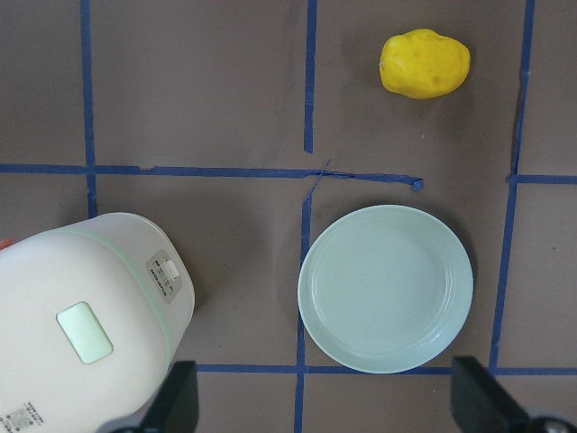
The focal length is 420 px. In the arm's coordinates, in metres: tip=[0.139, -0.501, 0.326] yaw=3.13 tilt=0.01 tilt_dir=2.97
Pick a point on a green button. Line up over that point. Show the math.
Green button: at (85, 333)
Spot straight below the gripper: (299, 239)
Gap right in the picture ~ -0.164 m
Gap up in the picture ~ -0.039 m
Picture right, in the arm's axes = (cos(yaw), sin(yaw)) = (cos(3.13), sin(3.13)) = (-1.000, 0.012)
Picture up, in the arm's axes = (-sin(yaw), cos(yaw)) = (-0.012, -1.000)
Move = gap right * picture right + gap up * picture up = -0.164 * (-1.000, 0.012) + (-0.039) * (-0.012, -1.000) = (0.164, 0.037) m
New position = tip + move = (0.139, -0.501) + (0.164, 0.037) = (0.303, -0.464) m
Distance to move = sqrt(0.164**2 + 0.037**2) = 0.168 m
Lined up to begin with (within 0.02 m)? 0.168 >= 0.02, so no
